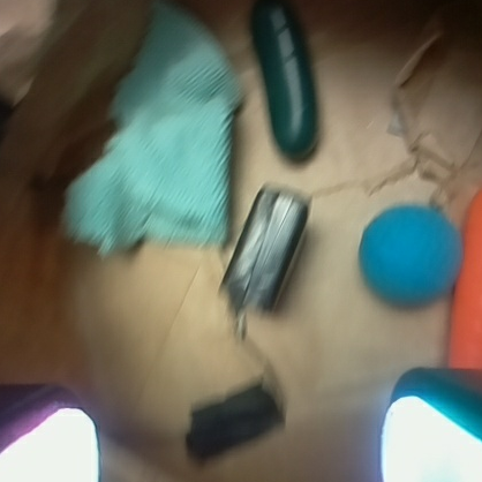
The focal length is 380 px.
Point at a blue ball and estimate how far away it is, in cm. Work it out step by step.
Location: (409, 256)
Edge pixels: (409, 204), (409, 307)
Size in pixels = 307 - 204 = 103 px
Physical size ≈ 4.0 cm
Depth = focal length × physical size / size in pixels = 380 × 4.0 / 103 = 14.8 cm
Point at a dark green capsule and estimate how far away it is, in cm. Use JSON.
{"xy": [285, 75], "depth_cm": 16.7}
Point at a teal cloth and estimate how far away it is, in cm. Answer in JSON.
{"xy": [158, 142], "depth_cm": 17.0}
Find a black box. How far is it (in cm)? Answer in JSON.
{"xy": [265, 247], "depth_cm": 15.2}
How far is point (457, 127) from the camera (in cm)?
16.0
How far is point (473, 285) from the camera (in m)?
0.143
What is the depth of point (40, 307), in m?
0.196
